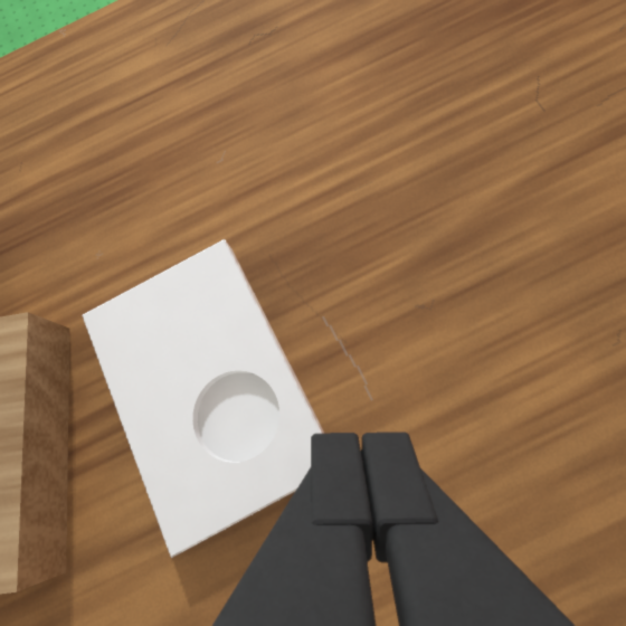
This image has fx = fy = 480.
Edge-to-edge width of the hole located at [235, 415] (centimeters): 2.6
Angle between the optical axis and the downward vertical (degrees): 17
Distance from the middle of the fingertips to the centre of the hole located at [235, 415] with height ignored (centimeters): 3.8
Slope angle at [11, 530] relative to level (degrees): 0
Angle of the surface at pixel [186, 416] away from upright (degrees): 89
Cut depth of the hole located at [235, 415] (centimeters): 0.4
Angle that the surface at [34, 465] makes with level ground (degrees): 90
